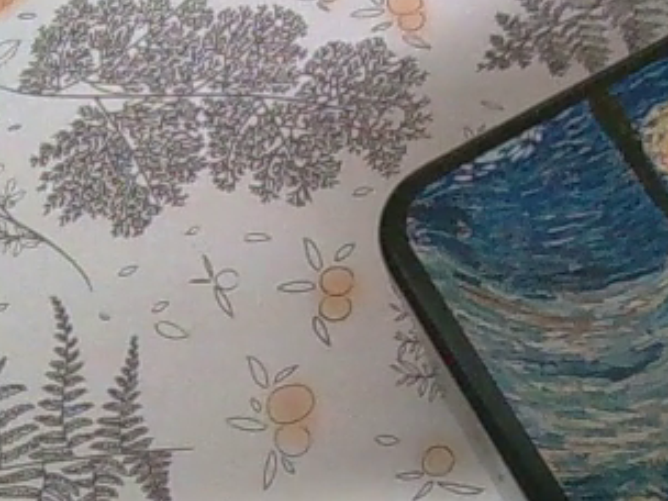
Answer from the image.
Which is nearer in depth, point (324,477) or point (163,179)?
Answer: Point (324,477)
Point (31,363) is how far from the camera? Answer in cm.
Answer: 25.4 cm
From point (121,471), how far is point (392,319)? Answer in cm.
Answer: 8.3 cm
distance from camera to point (121,471)? Answer in cm.
Answer: 23.6 cm
Based on this photo, what's the distance between point (324,477) and point (458,86)? Answer in cm.
Answer: 12.4 cm
depth of point (458,86)
Answer in cm.
Answer: 26.5 cm
How much distance lies between point (31,363) and point (163,179), point to point? Answer in cm.
Answer: 6.5 cm
Let me know the depth of point (45,275). Answer in cm.
Answer: 26.5 cm
